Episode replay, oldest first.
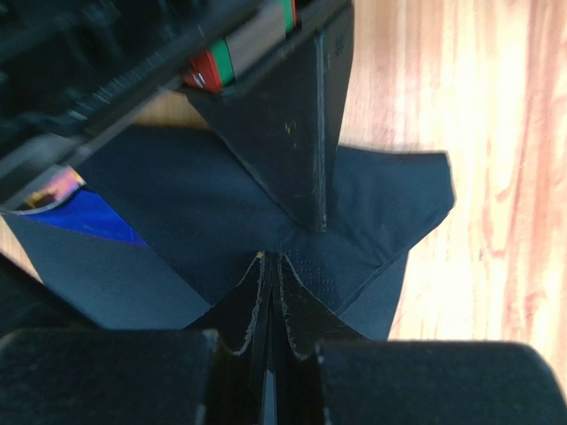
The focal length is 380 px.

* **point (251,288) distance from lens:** 4 inches
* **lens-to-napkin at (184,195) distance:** 7 inches
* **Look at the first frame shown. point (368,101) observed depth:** 6 inches
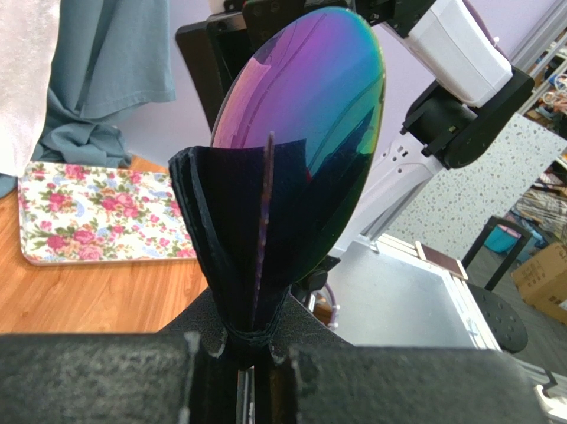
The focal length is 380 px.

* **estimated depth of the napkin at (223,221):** 3 inches
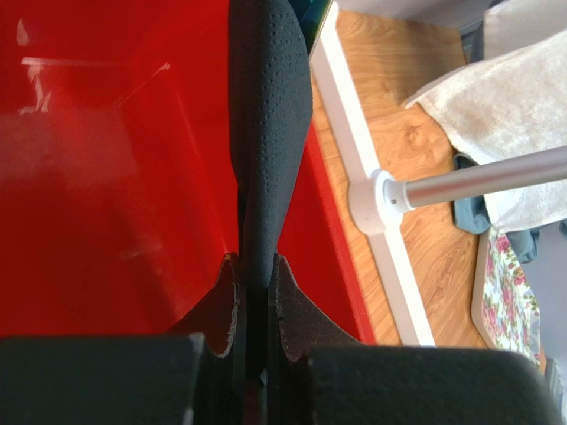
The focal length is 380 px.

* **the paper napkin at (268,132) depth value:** 4 inches
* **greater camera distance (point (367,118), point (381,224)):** point (367,118)
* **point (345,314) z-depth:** 8 inches
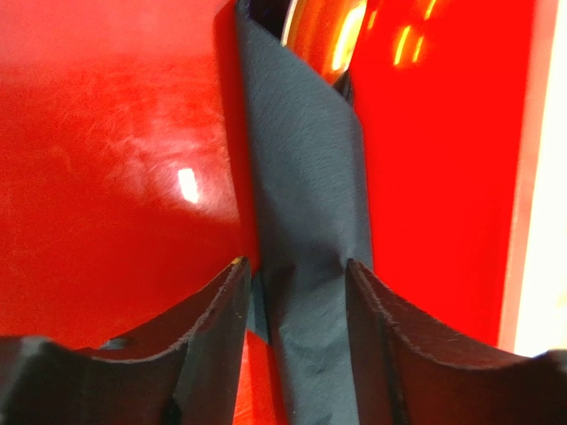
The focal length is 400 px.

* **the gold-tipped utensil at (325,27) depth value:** 6 inches
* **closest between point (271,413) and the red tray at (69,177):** the red tray at (69,177)
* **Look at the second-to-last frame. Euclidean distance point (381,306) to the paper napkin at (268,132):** 12 inches
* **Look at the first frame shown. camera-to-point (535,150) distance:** 6 inches
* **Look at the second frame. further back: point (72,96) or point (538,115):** point (538,115)
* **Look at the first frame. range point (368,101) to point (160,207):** 4 inches
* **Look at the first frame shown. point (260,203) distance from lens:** 6 inches
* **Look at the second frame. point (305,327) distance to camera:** 3 inches
